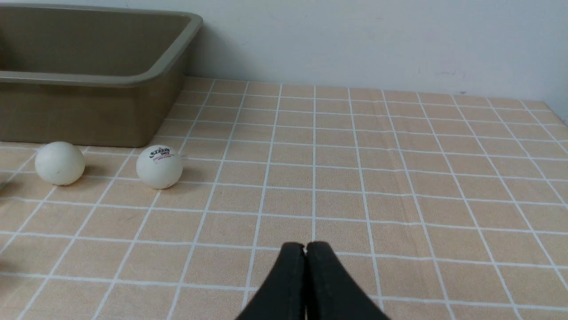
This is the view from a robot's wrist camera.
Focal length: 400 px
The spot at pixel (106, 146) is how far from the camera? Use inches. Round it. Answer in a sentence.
Seen from the camera, the spot at pixel (106, 146) lies at a depth of 17 inches.
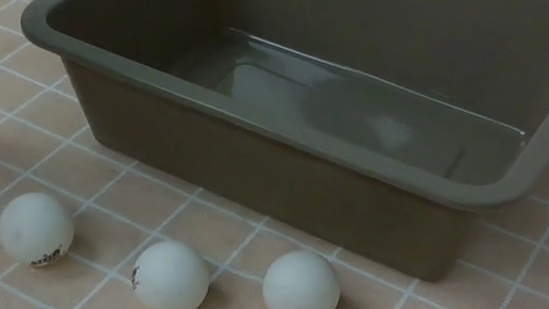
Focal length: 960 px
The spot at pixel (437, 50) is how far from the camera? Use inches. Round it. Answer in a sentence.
Seen from the camera, the spot at pixel (437, 50) lies at a depth of 26 inches.
